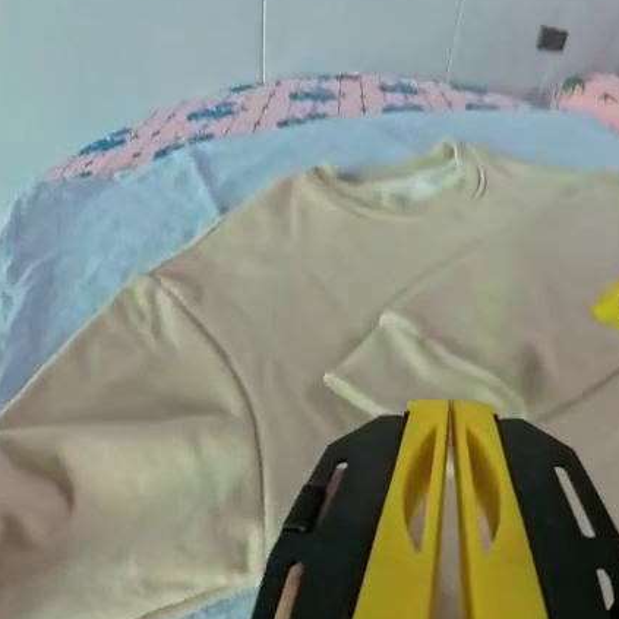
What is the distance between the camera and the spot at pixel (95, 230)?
Around 519 mm.
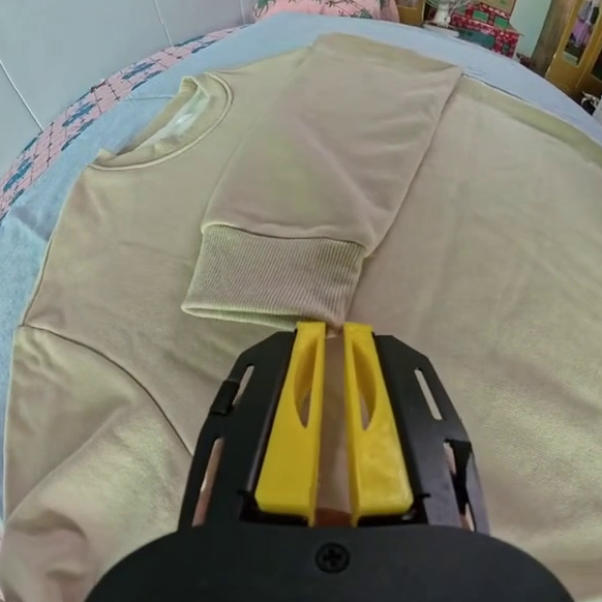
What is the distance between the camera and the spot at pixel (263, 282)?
Around 211 mm.
